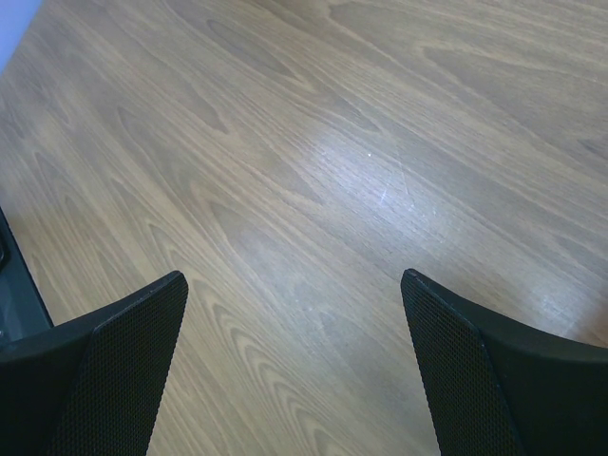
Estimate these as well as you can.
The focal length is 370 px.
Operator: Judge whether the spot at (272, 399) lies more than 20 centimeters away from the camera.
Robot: yes
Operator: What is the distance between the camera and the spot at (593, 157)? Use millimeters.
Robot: About 228 millimeters.
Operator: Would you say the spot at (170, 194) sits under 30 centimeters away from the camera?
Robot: no
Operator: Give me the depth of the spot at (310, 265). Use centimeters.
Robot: The camera is 30 centimeters from the spot at (310, 265).
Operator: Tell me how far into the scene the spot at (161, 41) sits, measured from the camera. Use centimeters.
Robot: Roughly 45 centimeters.
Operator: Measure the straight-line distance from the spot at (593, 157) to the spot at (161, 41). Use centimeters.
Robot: About 46 centimeters apart.
